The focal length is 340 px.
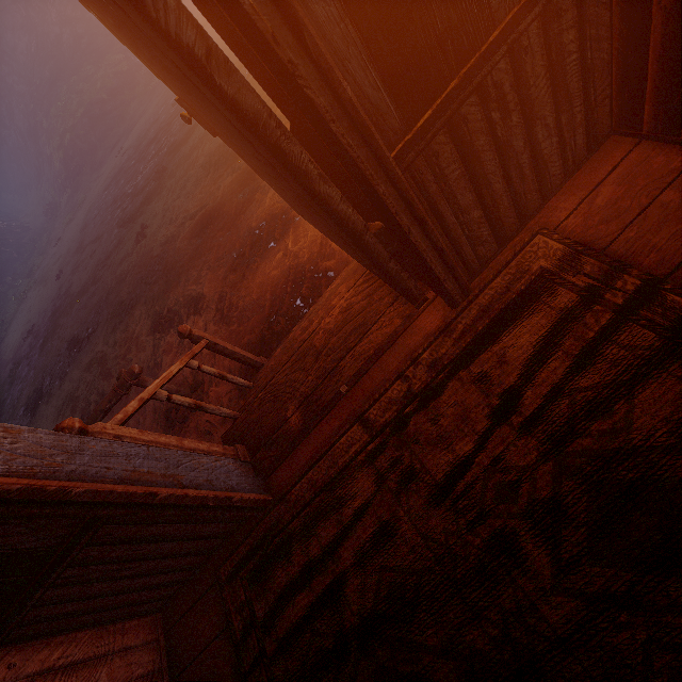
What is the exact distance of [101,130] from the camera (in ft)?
64.0

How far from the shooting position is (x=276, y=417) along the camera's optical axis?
2197 millimetres

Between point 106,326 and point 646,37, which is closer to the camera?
point 646,37

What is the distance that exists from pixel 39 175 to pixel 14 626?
3356cm

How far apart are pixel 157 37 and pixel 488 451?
1.77 meters

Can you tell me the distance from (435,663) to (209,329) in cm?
472

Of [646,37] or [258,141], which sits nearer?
[258,141]

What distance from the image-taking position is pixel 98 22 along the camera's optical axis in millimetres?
21188

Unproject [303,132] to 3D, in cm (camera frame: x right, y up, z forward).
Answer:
(-13, 71, 116)

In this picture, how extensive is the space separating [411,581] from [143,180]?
1390cm

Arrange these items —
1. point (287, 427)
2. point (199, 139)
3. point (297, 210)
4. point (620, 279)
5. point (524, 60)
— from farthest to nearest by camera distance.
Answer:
point (199, 139) → point (297, 210) → point (287, 427) → point (620, 279) → point (524, 60)

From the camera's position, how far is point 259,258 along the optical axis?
199 inches

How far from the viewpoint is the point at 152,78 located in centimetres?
1873

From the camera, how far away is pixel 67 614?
174cm

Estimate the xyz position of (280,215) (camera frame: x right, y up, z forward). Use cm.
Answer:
(-92, 191, 519)

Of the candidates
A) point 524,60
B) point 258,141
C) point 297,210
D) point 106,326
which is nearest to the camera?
point 258,141

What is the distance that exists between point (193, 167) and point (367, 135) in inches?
364

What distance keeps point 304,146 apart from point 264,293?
11.5 feet

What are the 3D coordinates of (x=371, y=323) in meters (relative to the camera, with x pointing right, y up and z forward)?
(0.18, 0.10, 2.03)

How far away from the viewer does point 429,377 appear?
171 cm

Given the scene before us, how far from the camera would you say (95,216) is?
47.0ft

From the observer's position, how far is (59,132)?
2116cm
